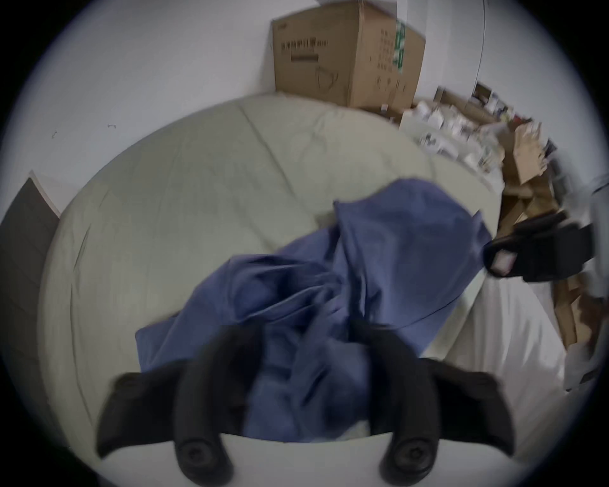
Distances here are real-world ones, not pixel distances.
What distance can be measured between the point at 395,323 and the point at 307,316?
8.4 centimetres

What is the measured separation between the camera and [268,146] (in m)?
0.33

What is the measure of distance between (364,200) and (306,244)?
109 mm

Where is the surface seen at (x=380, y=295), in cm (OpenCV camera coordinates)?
(7.1, 4.8, 15.6)

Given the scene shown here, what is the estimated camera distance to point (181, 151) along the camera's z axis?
361 millimetres

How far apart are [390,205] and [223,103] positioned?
38.81 inches

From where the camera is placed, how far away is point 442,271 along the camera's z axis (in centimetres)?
16.7

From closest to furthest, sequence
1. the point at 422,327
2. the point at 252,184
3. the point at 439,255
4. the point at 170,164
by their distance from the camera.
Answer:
1. the point at 422,327
2. the point at 439,255
3. the point at 252,184
4. the point at 170,164

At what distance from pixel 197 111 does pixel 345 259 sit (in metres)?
1.04

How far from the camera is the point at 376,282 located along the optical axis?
0.531 feet

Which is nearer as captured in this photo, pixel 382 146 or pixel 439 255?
pixel 439 255

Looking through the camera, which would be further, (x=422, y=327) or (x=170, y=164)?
(x=170, y=164)

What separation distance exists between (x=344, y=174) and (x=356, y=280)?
18.7cm

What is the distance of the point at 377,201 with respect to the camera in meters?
0.23

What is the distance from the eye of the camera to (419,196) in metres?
0.22

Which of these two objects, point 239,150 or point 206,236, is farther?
point 239,150

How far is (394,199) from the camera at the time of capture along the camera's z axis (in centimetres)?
22.8

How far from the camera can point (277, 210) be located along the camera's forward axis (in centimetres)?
22.9

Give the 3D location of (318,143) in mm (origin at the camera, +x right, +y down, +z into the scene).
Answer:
(30, -212, 341)

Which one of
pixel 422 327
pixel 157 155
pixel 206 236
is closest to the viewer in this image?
pixel 422 327

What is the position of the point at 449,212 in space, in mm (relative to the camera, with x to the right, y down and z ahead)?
(204, -45, 198)

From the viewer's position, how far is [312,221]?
219 millimetres

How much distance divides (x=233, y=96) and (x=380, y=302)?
1.13 metres
